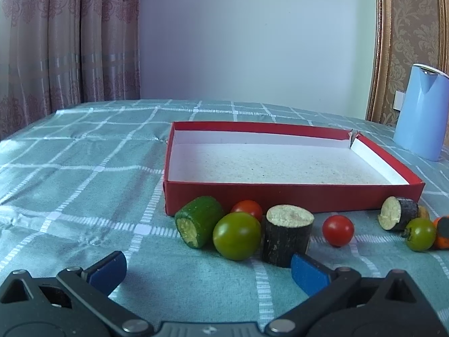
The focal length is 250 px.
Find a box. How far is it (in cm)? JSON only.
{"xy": [317, 169], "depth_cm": 31.9}
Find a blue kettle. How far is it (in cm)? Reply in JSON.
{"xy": [416, 139], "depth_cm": 44.9}
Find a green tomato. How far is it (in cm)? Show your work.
Position in the image: (237, 233)
Opposite edges: (212, 236), (261, 236)
Size in the image = 261 − 212 = 49 px
True size ≈ 3.2 cm
Depth = focal length × true size ÷ size in the image = 250 × 3.2 ÷ 49 = 16.3 cm
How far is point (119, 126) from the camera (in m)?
0.441
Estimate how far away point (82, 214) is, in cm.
20.9
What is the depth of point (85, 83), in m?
0.939
